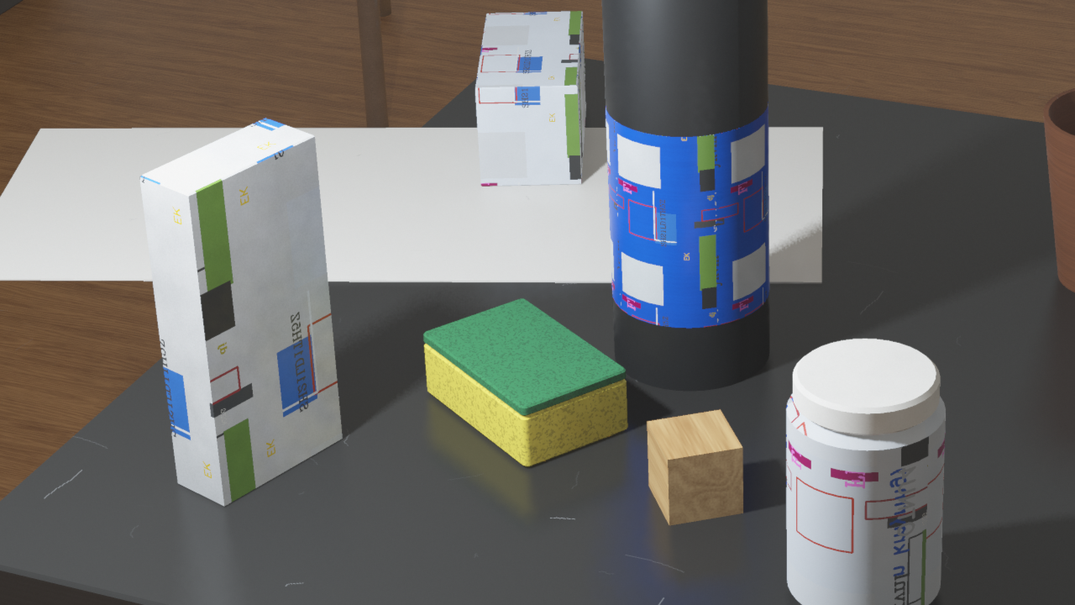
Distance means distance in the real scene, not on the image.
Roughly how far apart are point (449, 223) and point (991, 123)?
37.2cm

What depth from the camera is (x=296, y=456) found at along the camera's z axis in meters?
1.49

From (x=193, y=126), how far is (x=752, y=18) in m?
2.21

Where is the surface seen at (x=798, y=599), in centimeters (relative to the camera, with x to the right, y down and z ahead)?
(12.6, 14.4, 134.9)

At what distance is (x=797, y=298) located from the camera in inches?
64.23

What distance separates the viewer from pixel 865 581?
131.9cm

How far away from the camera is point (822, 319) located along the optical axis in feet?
5.28

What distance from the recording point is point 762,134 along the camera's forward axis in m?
1.50

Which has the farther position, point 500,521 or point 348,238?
point 348,238

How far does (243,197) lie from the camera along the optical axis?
1.40m

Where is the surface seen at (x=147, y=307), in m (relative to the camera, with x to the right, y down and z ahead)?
(-0.443, 0.006, 3.162)

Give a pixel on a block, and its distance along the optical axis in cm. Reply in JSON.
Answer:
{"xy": [695, 467], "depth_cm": 141.2}

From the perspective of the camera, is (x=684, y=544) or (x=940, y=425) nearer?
(x=940, y=425)

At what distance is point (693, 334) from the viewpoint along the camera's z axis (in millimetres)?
1526

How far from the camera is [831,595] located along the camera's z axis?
4.360ft

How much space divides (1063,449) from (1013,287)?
18.1 centimetres

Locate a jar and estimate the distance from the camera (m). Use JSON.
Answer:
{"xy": [865, 476], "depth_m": 1.292}

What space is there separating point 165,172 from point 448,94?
2.26 meters

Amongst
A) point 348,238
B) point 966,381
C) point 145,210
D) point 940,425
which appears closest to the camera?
point 940,425
